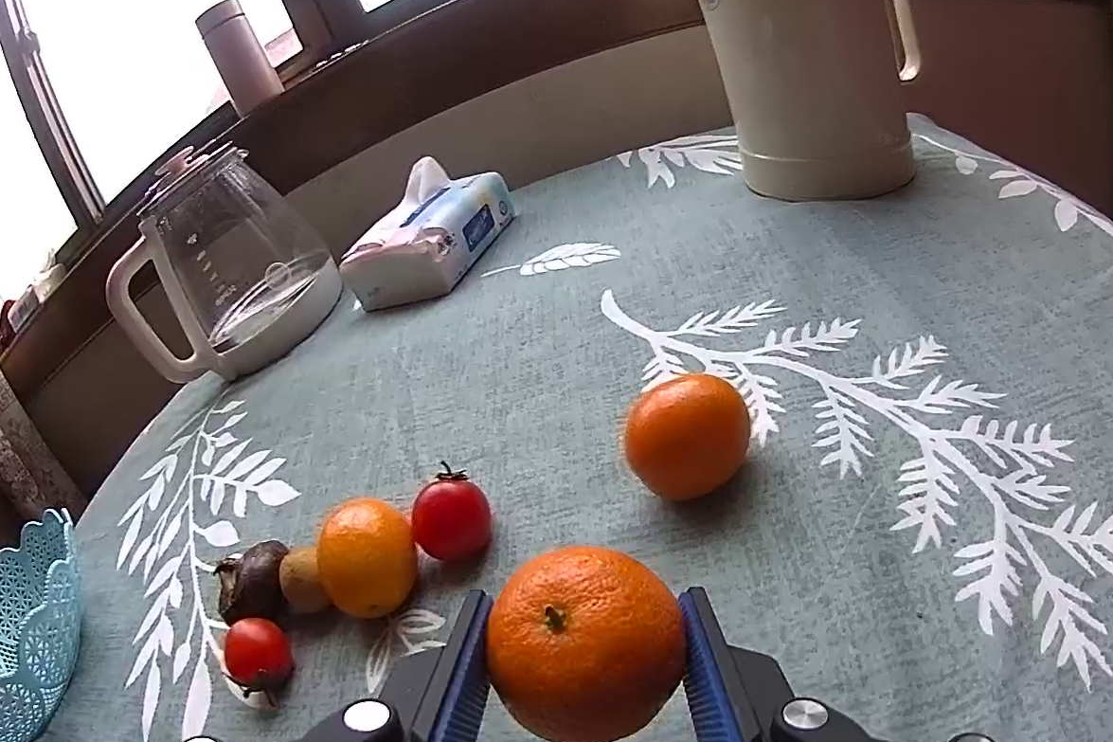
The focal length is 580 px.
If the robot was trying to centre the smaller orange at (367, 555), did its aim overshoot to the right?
Yes
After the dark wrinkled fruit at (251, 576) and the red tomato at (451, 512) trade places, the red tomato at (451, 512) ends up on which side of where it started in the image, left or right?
Left
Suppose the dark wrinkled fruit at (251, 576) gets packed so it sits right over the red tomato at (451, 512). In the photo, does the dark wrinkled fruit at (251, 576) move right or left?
Right
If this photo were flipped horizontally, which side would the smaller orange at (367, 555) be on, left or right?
Right
